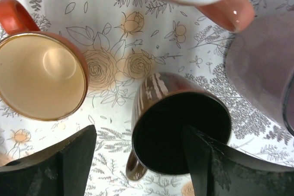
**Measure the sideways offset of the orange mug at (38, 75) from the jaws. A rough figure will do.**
8 cm to the left

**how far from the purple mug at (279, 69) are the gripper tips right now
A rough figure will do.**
About 10 cm

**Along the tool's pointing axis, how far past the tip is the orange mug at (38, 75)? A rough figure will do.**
About 4 cm

